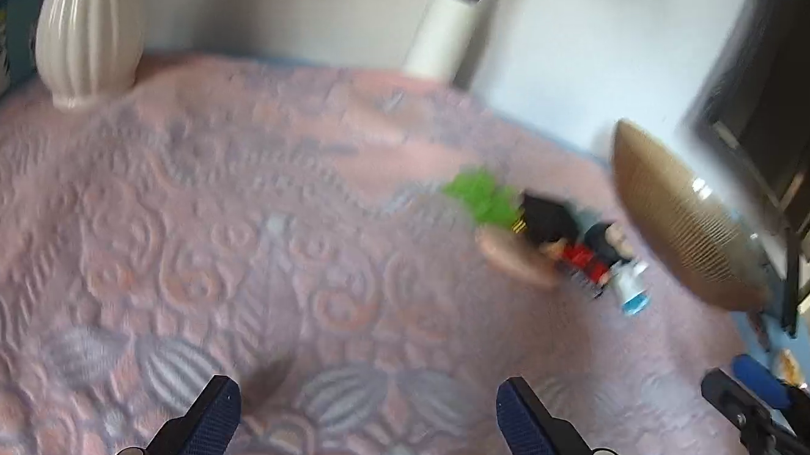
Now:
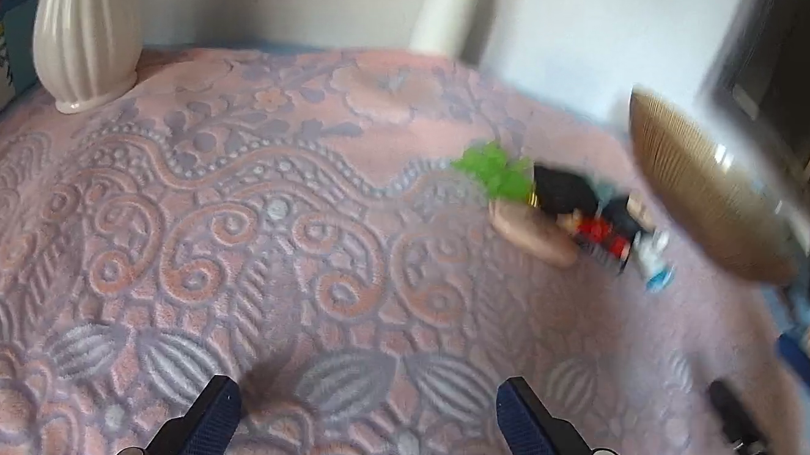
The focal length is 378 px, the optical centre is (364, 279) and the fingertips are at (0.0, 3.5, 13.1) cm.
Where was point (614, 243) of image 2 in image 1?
[593, 270]
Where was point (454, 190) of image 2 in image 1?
[443, 214]
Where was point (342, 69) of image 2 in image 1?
[339, 87]
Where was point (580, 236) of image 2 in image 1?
[562, 262]
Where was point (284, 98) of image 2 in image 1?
[282, 112]
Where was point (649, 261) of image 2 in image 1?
[626, 287]
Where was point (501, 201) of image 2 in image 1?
[487, 227]
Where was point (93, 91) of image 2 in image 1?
[92, 90]
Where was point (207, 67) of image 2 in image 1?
[207, 75]
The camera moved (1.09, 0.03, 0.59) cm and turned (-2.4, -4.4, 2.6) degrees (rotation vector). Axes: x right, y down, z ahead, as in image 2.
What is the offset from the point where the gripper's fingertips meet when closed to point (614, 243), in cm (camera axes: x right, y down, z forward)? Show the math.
In image 1: (593, 270)
Lens distortion: too large to triangulate
Depth by eye ≈ 17.4 cm
Right of the camera ≈ 13.7 cm
Down from the camera ≈ -2.0 cm
From the fingertips = (right, down, depth) − fingertips = (13.7, -2.0, 17.4) − (0.0, 3.5, 13.1) = (13.7, -5.5, 4.3) cm
If I closed now, would that point be between the fingertips? no
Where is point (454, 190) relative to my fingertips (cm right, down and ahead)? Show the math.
In image 1: (443, 214)
Lens distortion: small
With the camera's turn undone = (443, 214) rotated by (2.4, 4.4, -2.6) degrees = (471, 192)
Disparity in x = 471 − 454 = 17 px
Pixels from centre = 471 − 364 = 107 px
Depth = (focal length × move right − pixels from centre × move ahead) / disparity = (378 × 1.09 − 107 × 0.59) / 17 = (412.02 − 63.13) / 17 = 348.89 / 17 = 20.5 cm
Right of the camera ≈ 5.0 cm
Down from the camera ≈ -5.0 cm
From the fingertips = (right, down, depth) − fingertips = (5.0, -5.0, 20.5) − (0.0, 3.5, 13.1) = (5.0, -8.5, 7.4) cm
If I closed now, would that point be between the fingertips? no
